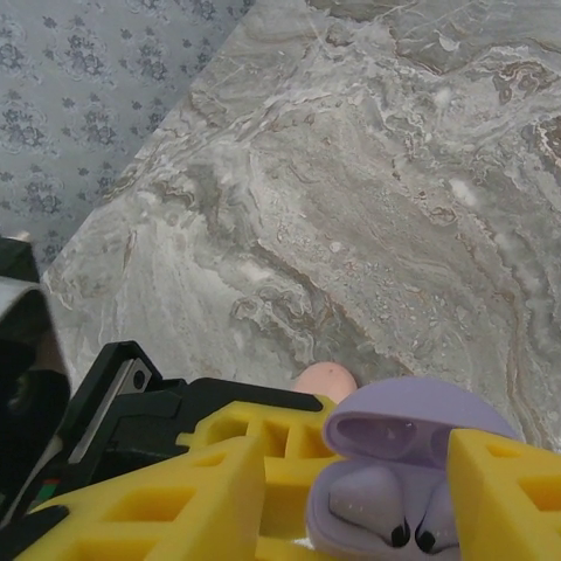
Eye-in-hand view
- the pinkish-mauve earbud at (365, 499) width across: 1.7 centimeters.
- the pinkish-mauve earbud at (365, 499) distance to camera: 10.2 centimeters.
